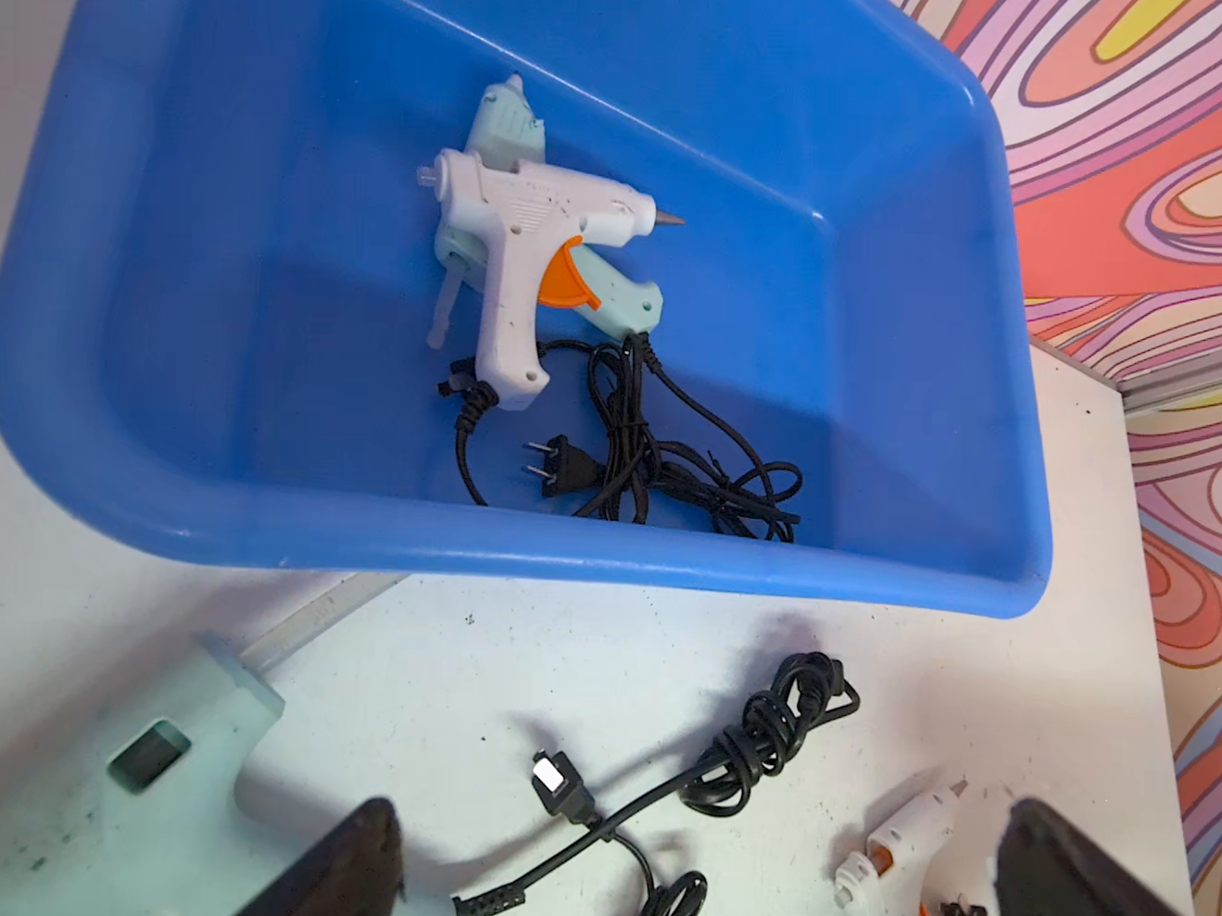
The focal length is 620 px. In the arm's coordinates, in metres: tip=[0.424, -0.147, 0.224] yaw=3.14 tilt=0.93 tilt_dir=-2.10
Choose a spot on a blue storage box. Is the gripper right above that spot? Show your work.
Blue storage box: at (797, 336)
Spot straight below the gripper: (422, 739)
Error right in the picture: about 0.214 m
Error up in the picture: about 0.235 m
Picture right, in the arm's axes = (cos(yaw), sin(yaw)) = (cos(3.14), sin(3.14)) = (-1.000, 0.002)
Picture up, in the arm's axes = (-sin(yaw), cos(yaw)) = (-0.002, -1.000)
Move = error right * picture right + error up * picture up = 0.214 * (-1.000, 0.002) + 0.235 * (-0.002, -1.000) = (-0.214, -0.235) m
Target = tip + move = (0.424, -0.147) + (-0.214, -0.235) = (0.210, -0.382) m
Distance to move = sqrt((-0.214)^2 + (-0.235)^2) = 0.318 m
Lined up (within 0.02 m)? 0.318 >= 0.02, so no
